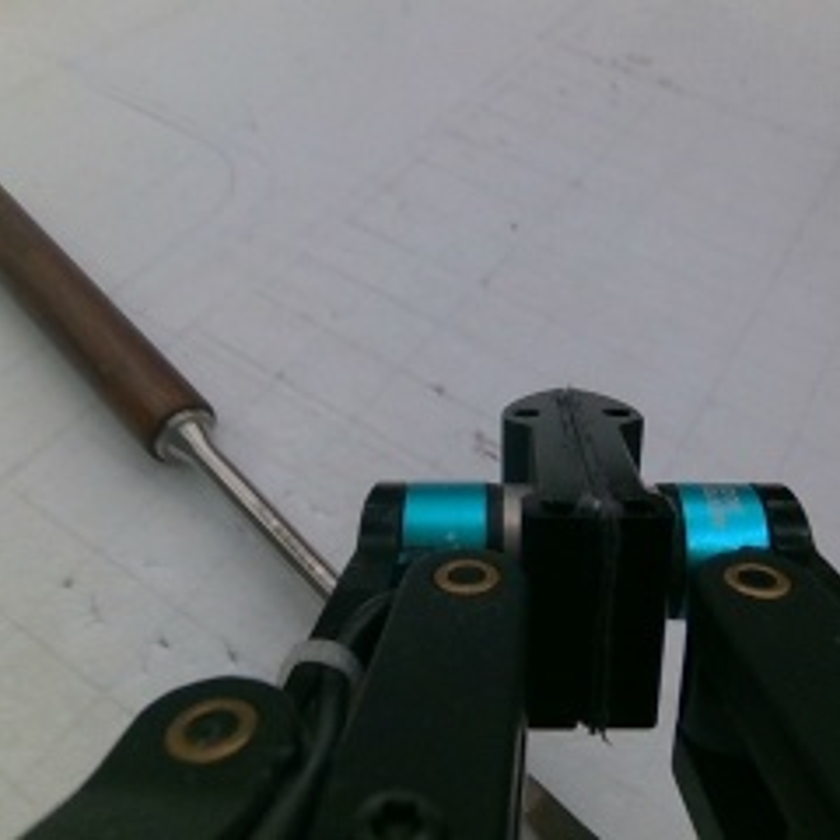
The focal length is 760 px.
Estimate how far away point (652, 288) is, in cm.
22.8
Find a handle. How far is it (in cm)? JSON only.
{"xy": [141, 386], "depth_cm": 17.1}
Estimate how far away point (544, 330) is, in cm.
21.4
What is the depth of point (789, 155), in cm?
27.6
